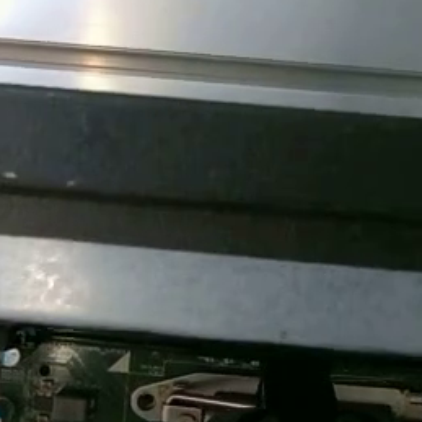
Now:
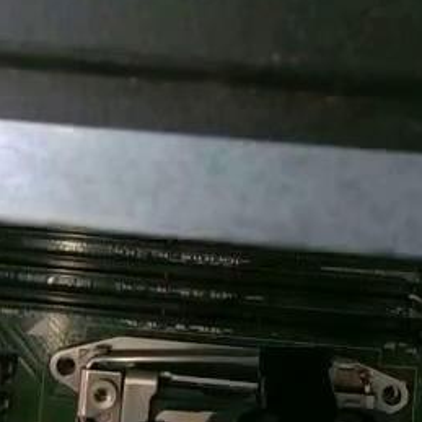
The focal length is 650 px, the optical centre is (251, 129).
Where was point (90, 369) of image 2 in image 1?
[170, 404]
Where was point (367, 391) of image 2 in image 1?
out of view
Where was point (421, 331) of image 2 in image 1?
out of view
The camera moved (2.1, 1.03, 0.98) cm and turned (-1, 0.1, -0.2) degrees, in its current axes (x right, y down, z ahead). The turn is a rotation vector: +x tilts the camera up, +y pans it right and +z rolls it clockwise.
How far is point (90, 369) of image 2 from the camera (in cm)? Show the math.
In image 1: (170, 404)
Lens distortion: small
Corrected for the turn = (170, 404) rotated by (1, -0.1, 0.2) degrees = (169, 390)
Parallax in x = 169 − 90 = 79 px
Pixels from centre = 169 − 251 = -82 px
Depth = (focal length × move right − pixels from centre × move ahead) ÷ parallax = (650 × 2.1 − (-82) × 0.98) ÷ 79 = (1365 − (-80.36)) ÷ 79 = 1445.36 ÷ 79 = 18.3 cm
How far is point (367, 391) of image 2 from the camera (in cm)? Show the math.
In image 1: out of view, so can't triangulate
Depth ≈ 18.1 cm
